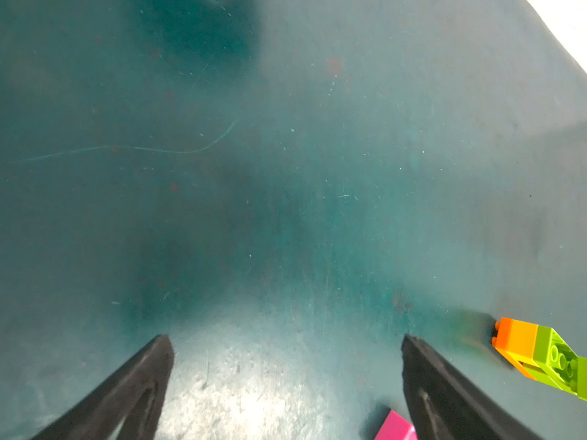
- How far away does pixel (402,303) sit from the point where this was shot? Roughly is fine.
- Around 8 in.
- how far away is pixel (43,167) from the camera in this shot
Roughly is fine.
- Around 4 in.
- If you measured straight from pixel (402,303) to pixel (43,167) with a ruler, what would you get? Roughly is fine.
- Around 9 in.
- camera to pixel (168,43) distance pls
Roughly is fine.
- Around 5 in.
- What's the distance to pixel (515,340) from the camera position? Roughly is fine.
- Around 9 in.
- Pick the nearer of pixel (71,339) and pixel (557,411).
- Pixel (71,339).
